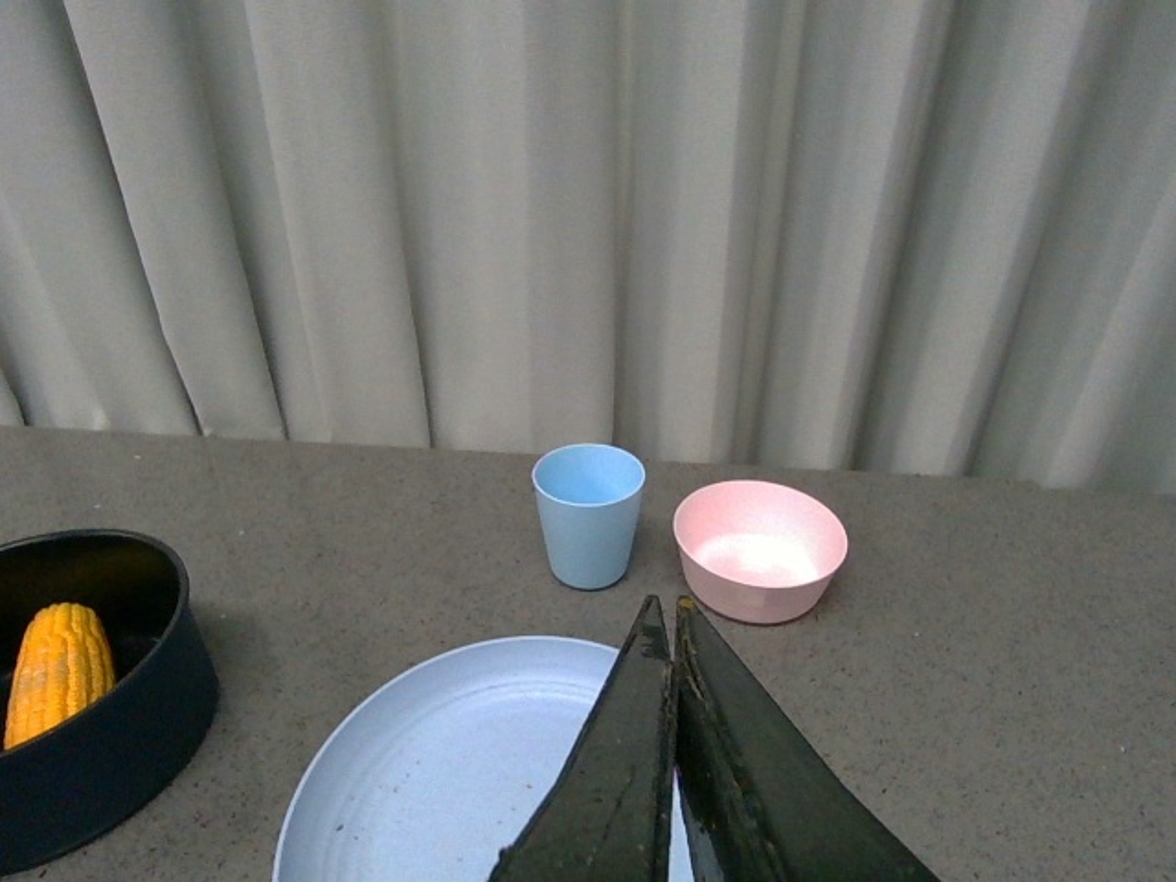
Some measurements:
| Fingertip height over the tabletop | 28.5 cm |
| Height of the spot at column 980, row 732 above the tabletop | 0.0 cm |
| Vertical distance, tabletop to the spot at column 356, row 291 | 16.0 cm |
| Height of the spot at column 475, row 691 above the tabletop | 1.7 cm |
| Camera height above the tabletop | 35.5 cm |
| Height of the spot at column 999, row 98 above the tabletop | 30.8 cm |
